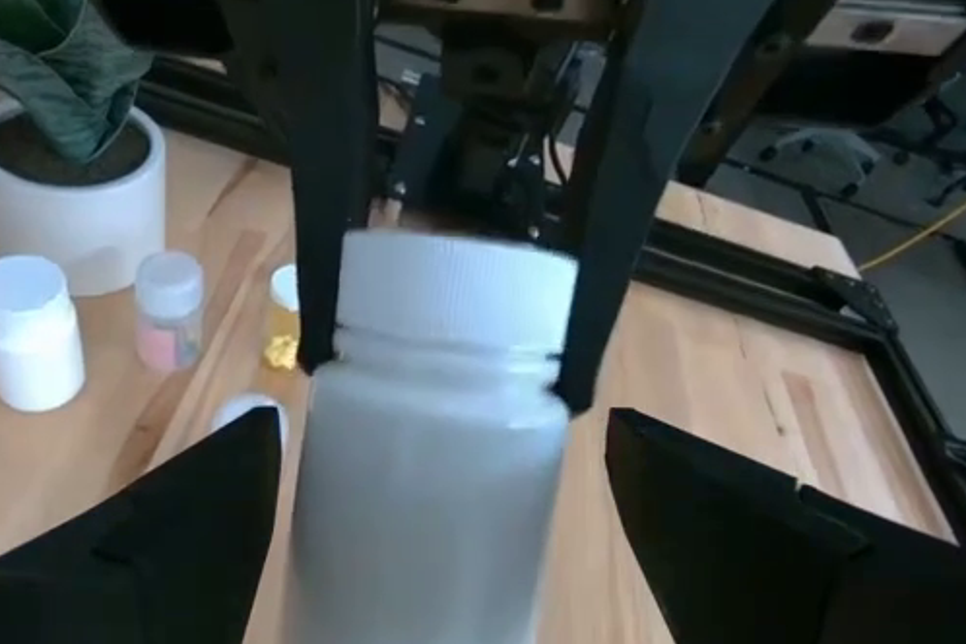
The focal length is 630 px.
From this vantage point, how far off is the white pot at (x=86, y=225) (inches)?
The white pot at (x=86, y=225) sits about 12.6 inches away.

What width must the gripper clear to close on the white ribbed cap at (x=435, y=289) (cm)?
I'd estimate 1.4 centimetres.

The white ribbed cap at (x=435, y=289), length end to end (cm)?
About 3.3 centimetres, I think.

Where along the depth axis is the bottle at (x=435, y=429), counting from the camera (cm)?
Its depth is about 8.3 centimetres.

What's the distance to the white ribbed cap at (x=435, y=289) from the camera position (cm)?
I'd estimate 8.4 centimetres.

